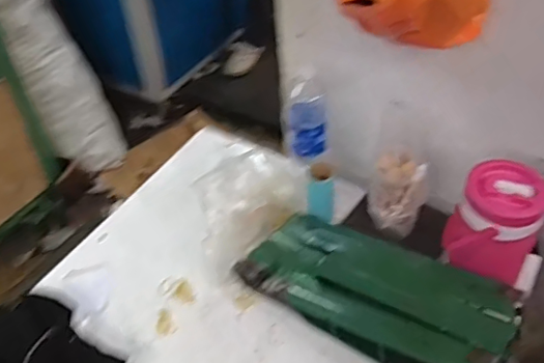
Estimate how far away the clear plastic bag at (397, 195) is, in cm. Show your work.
Endpoints: (397, 152), (398, 238)
Real size: about 17.3 cm
Size in the image = sqrt((398 - 397)^2 + (238 - 152)^2) = 86 px
Focal length: about 580 px
Depth = focal length * real size / size in the image = 580 * 17.3 / 86 = 116.7 cm
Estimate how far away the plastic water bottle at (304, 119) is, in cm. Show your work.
Endpoints: (305, 78), (306, 161)
Real size: about 16.8 cm
Size in the image = sqrt((306 - 305)^2 + (161 - 78)^2) = 83 px
Depth = focal length * real size / size in the image = 580 * 16.8 / 83 = 117.4 cm
